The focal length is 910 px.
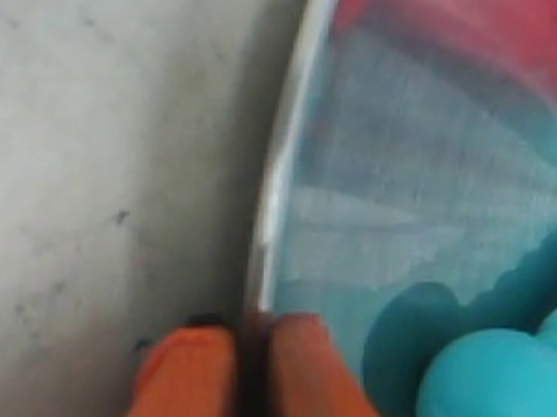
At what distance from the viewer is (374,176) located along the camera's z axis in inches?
5.37

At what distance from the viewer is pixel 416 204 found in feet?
0.47

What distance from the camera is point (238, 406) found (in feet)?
0.33

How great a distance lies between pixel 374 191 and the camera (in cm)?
13.7

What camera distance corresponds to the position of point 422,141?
142 millimetres

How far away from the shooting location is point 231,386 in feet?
0.32

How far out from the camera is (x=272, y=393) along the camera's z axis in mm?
98

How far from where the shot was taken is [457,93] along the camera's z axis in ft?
0.48

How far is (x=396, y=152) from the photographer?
13.9 cm
